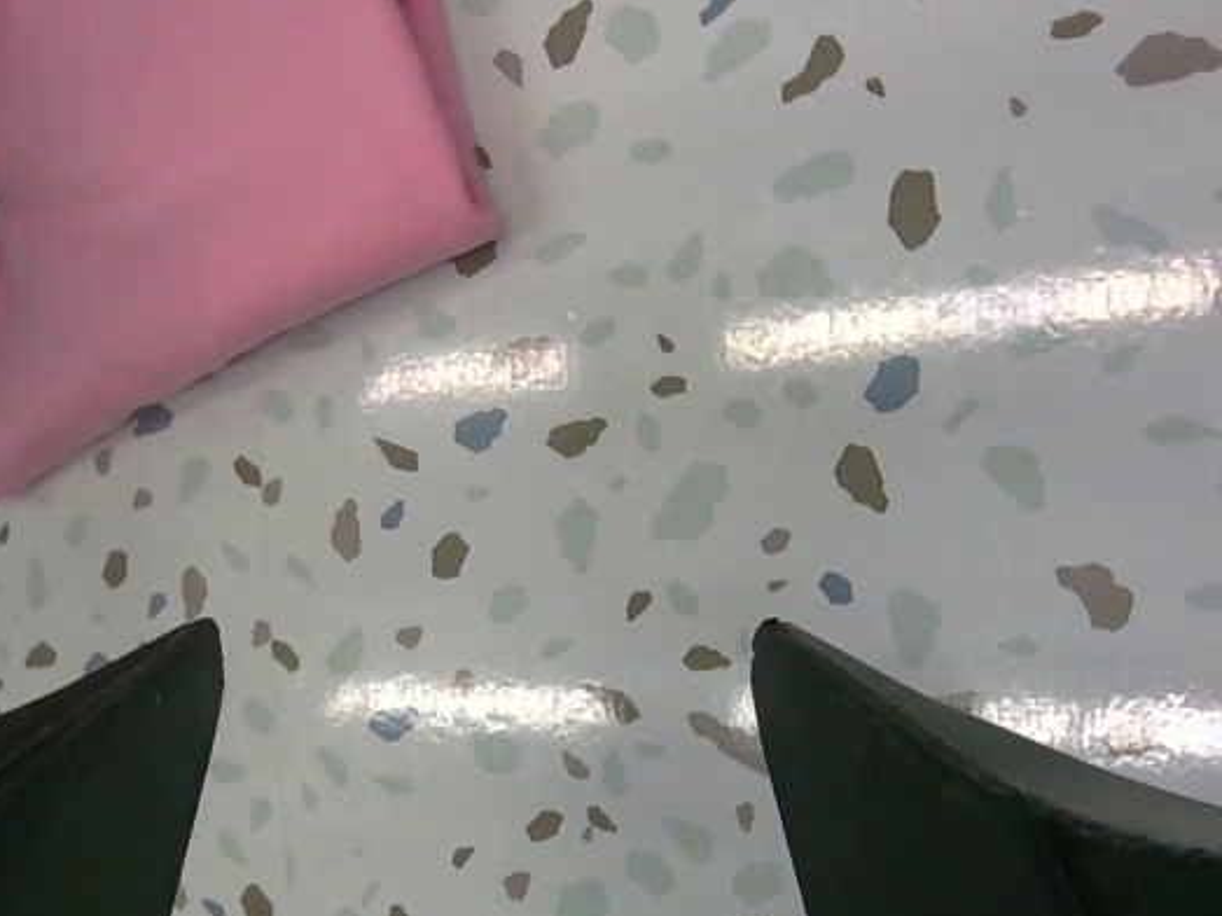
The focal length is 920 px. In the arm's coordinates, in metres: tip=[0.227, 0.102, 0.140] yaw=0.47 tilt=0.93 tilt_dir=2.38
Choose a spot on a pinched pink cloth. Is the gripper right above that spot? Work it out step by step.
Pinched pink cloth: at (218, 148)
Spot straight below the gripper: (672, 590)
Offset right in the picture ≈ -0.143 m
Offset up in the picture ≈ 0.142 m
Picture right, in the arm's axes = (cos(yaw), sin(yaw)) = (cos(0.47), sin(0.47)) = (0.892, 0.453)
Picture up, in the arm's axes = (-sin(yaw), cos(yaw)) = (-0.453, 0.892)
Move = offset right × picture right + offset up × picture up = -0.143 × (0.892, 0.453) + 0.142 × (-0.453, 0.892) = (-0.192, 0.062) m
Target = tip + move = (0.227, 0.102) + (-0.192, 0.062) = (0.035, 0.164) m
Distance to move = √((-0.192)² + 0.062²) = 0.202 m
Lined up (within 0.02 m)? 0.202 ≥ 0.02, so no
